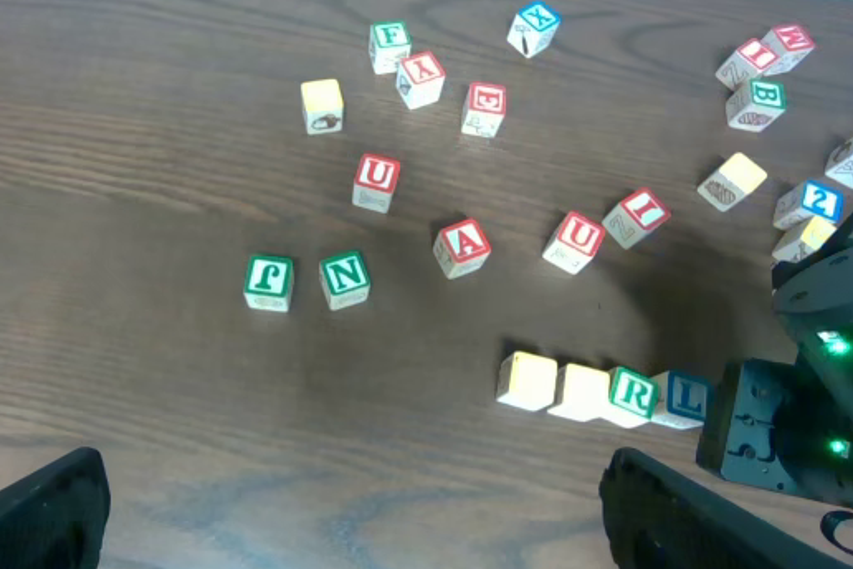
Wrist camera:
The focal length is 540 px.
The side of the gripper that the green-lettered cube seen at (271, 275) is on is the left.
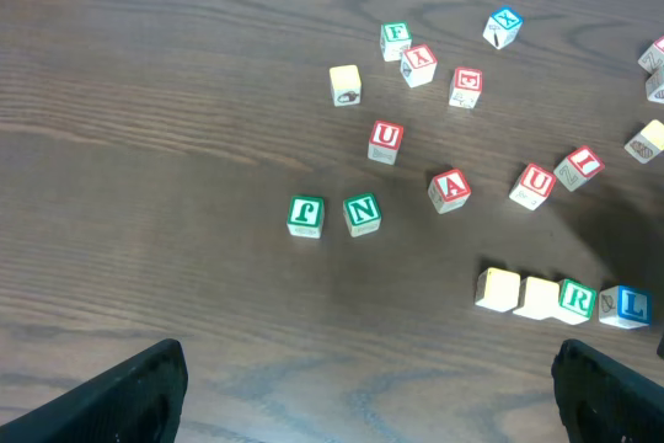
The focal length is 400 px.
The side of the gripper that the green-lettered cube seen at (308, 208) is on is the left.
